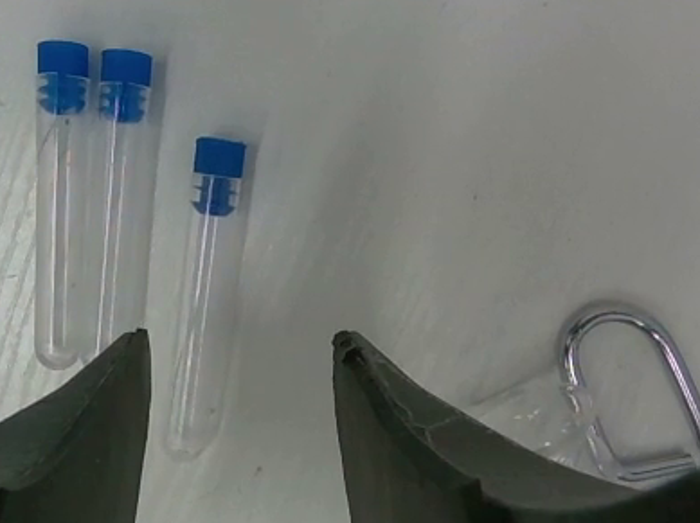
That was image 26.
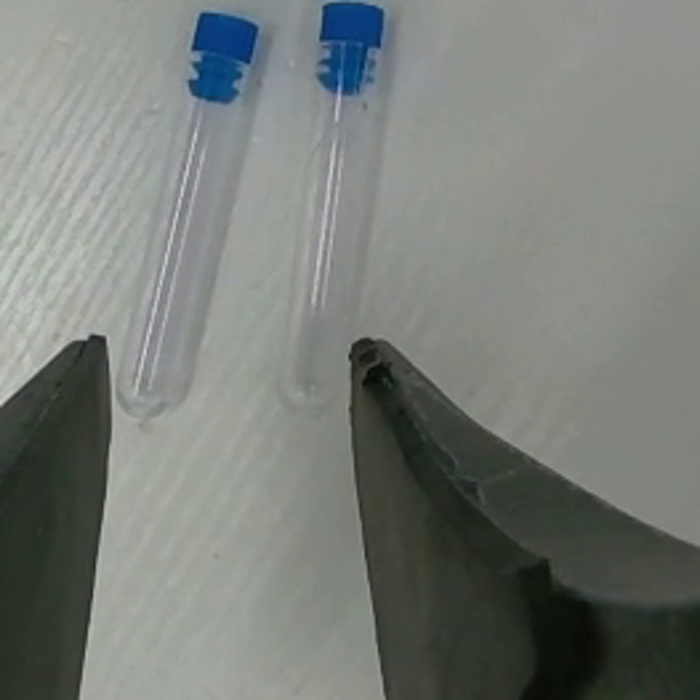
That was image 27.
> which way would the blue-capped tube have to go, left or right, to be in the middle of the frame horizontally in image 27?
right
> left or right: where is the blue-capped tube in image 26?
left
